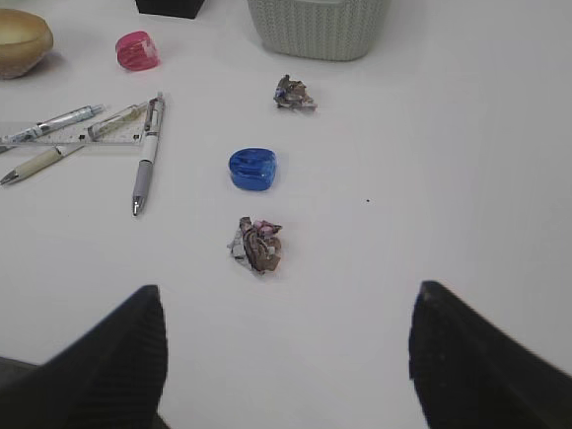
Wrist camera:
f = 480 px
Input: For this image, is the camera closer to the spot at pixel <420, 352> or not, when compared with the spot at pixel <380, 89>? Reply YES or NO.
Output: YES.
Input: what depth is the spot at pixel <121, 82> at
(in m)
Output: The camera is 0.510 metres from the spot at pixel <121, 82>.
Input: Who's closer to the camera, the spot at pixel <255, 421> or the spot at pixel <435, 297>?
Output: The spot at pixel <435, 297>, it seems.
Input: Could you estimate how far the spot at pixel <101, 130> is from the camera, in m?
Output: Roughly 0.458 metres.
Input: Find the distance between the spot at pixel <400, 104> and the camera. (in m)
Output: It's 0.480 metres away.
